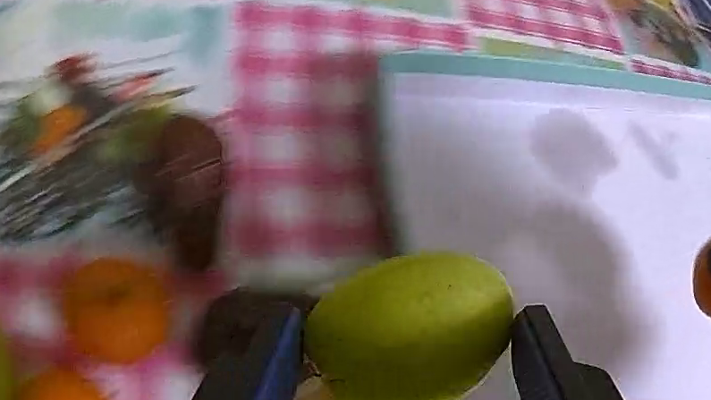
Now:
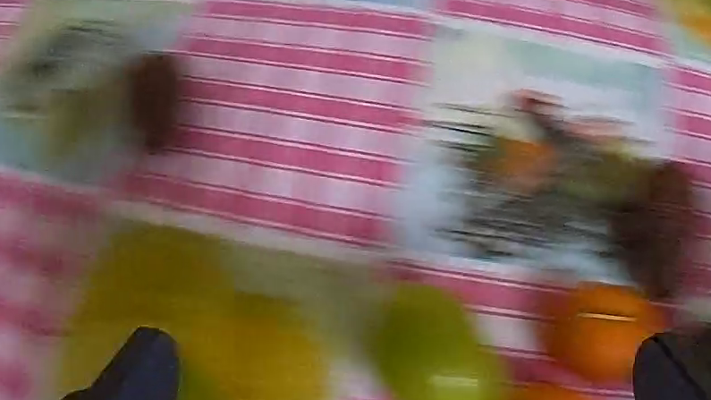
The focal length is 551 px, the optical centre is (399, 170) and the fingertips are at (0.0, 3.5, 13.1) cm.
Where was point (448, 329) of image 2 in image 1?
out of view
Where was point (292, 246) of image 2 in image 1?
out of view
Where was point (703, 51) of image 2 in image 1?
out of view
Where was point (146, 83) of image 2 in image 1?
out of view
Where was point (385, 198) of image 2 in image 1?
out of view
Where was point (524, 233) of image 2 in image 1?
[52, 207]
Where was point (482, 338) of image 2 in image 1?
[11, 323]
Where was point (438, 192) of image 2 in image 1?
out of view
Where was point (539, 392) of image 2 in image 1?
[40, 378]
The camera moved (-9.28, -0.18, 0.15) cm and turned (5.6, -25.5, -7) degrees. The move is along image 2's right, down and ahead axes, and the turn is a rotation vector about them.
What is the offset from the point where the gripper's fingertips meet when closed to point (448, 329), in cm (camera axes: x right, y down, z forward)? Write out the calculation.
In image 1: out of view, so can't triangulate
Depth ≈ 15.8 cm
Right of the camera ≈ 1.5 cm
Down from the camera ≈ 4.7 cm
From the fingertips = (right, down, depth) − fingertips = (1.5, 4.7, 15.8) − (0.0, 3.5, 13.1) = (1.5, 1.2, 2.7) cm
Between the fingers? no
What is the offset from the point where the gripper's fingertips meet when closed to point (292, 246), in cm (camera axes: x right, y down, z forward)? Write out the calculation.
In image 1: out of view, so can't triangulate
Depth ≈ 20.4 cm
Right of the camera = (x − centre x) × depth / focal length = (292 − 399) × 20.4 / 551 = -4.0 cm
Down from the camera = (y − centre y) × depth / focal length = (246 − 170) × 20.4 / 551 = 2.8 cm
From the fingertips = (right, down, depth) − fingertips = (-4.0, 2.8, 20.4) − (0.0, 3.5, 13.1) = (-4.0, -0.7, 7.3) cm
Between the fingers? no
